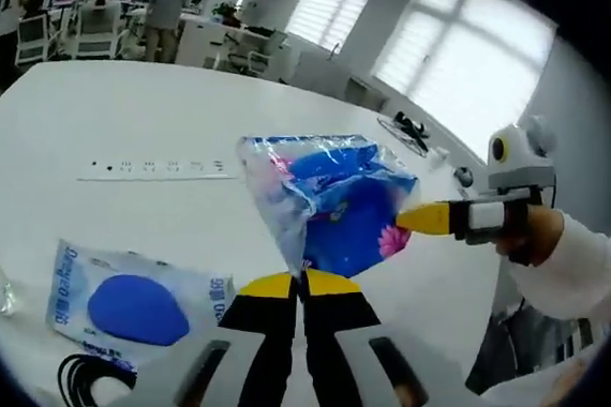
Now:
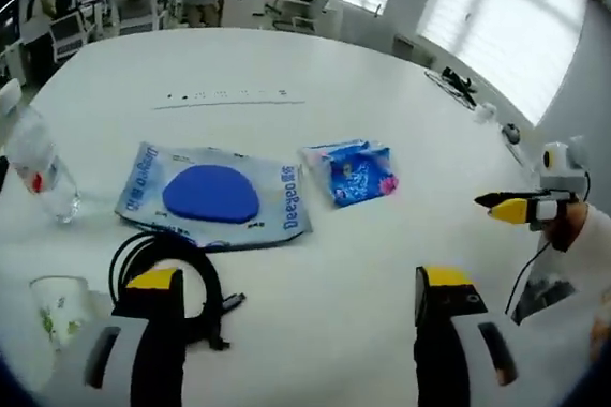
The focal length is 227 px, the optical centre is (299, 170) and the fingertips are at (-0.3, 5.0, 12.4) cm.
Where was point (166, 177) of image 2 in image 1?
[89, 286]
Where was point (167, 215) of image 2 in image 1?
[96, 333]
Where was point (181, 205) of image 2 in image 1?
[108, 322]
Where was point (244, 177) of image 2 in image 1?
[168, 291]
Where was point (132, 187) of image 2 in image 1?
[56, 298]
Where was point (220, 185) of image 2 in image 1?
[143, 301]
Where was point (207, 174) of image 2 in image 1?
[129, 285]
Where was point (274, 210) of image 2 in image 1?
[204, 334]
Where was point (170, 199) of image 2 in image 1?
[96, 315]
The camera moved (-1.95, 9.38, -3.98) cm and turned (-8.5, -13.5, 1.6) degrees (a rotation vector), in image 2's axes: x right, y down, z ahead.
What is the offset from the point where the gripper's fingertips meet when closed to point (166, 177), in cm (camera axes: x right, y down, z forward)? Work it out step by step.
Same point in image 1: (89, 286)
Lens distortion: too large to triangulate
Depth by eye ≈ 23.6 cm
Right of the camera ≈ -15.7 cm
Down from the camera ≈ 0.8 cm
Offset = (right, down, depth) - fingertips = (-15.7, 0.8, 23.6) - (-0.3, 5.0, 12.4) = (-15.4, -4.2, 11.2) cm
Between the fingers? no
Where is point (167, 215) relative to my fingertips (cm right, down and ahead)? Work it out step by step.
Same point in image 1: (96, 333)
Lens distortion: too large to triangulate
Depth by eye ≈ 20.9 cm
Right of the camera ≈ -14.0 cm
Down from the camera ≈ 4.8 cm
Offset = (right, down, depth) - fingertips = (-14.0, 4.8, 20.9) - (-0.3, 5.0, 12.4) = (-13.7, -0.2, 8.5) cm
Between the fingers? no
